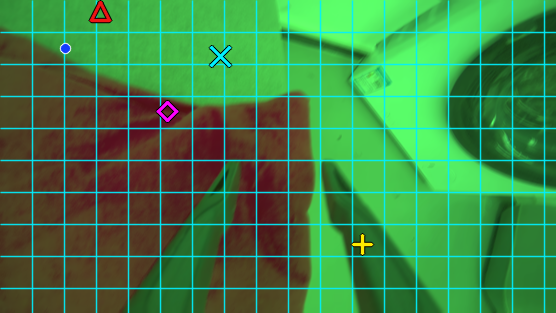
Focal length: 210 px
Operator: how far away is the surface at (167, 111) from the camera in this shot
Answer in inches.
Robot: around 6.2 inches
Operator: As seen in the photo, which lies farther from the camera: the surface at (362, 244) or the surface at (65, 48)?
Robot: the surface at (65, 48)
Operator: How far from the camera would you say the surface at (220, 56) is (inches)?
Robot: around 7.6 inches
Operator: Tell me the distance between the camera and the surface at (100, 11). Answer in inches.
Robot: around 5.8 inches
